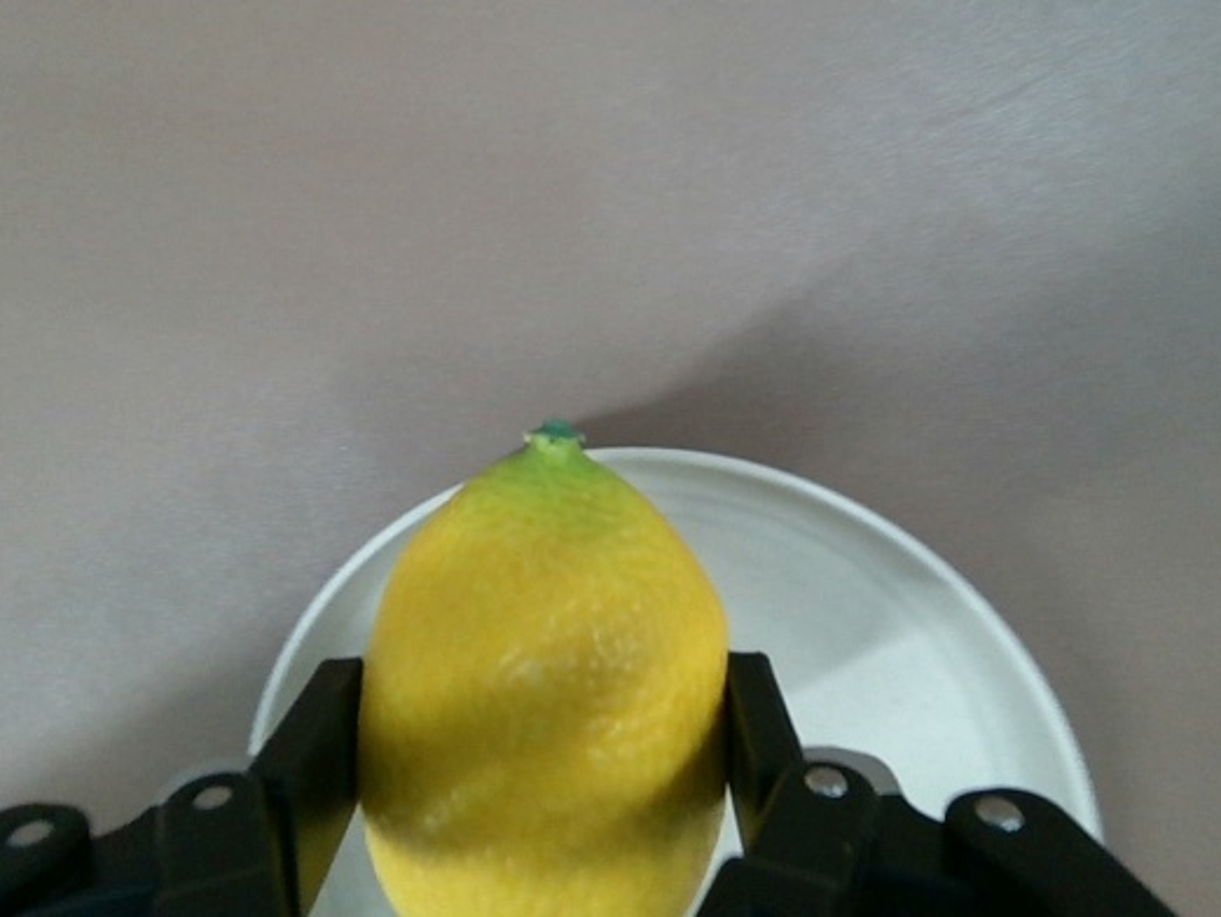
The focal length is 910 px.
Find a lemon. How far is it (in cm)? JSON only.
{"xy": [548, 649], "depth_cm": 12.3}
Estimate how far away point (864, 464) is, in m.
0.21
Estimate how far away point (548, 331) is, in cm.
22.4
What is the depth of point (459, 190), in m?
0.22
